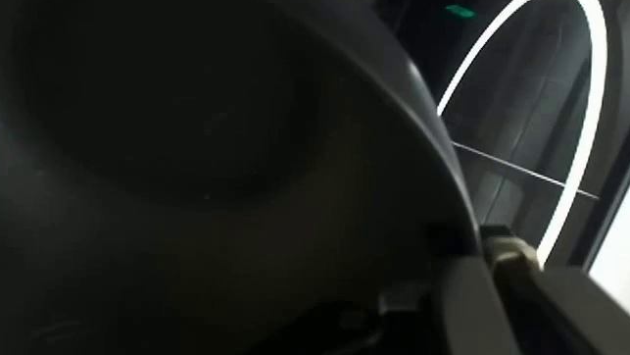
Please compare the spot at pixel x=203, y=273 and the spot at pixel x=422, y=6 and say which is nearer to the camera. The spot at pixel x=203, y=273
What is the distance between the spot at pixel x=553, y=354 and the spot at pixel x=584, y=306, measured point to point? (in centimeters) 1 cm
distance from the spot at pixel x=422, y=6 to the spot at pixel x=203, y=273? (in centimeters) 493 cm
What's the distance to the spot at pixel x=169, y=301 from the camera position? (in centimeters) 23 cm
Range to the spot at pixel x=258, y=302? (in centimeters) 23 cm
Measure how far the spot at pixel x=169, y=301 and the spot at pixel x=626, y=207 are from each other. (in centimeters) 260 cm
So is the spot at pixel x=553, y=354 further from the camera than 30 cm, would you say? No
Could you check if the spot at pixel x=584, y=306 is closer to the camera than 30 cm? Yes
